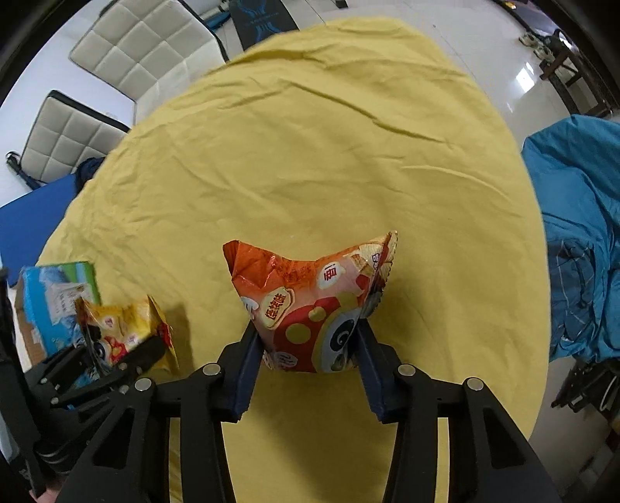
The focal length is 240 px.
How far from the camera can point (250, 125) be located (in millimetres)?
155

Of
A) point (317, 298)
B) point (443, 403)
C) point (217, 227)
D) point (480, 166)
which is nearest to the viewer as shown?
point (443, 403)

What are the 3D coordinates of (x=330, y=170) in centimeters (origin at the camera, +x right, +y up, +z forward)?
(1.4, 5.9, 14.3)

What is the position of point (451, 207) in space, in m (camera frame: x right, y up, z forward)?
(0.088, 0.034, 0.124)

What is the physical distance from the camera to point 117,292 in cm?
20.9

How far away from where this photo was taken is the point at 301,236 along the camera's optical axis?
15.2cm

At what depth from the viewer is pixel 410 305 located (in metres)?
0.137

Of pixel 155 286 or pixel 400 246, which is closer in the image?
pixel 400 246

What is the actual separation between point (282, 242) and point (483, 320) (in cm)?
14.7

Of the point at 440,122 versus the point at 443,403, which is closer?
the point at 443,403

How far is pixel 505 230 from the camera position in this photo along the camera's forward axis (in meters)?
0.116

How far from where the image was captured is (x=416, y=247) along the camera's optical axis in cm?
13.3

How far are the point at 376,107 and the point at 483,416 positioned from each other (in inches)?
6.87

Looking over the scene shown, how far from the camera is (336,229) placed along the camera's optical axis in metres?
0.145

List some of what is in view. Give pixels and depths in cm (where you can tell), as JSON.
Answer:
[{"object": "blue-green carton", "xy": [54, 294]}, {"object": "orange snack bag", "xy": [310, 298], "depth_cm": 9.3}, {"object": "yellow tablecloth", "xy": [310, 155], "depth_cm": 14.5}]

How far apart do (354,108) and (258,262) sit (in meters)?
0.122

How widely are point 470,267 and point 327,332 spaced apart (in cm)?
10.2

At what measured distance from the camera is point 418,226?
0.131 metres
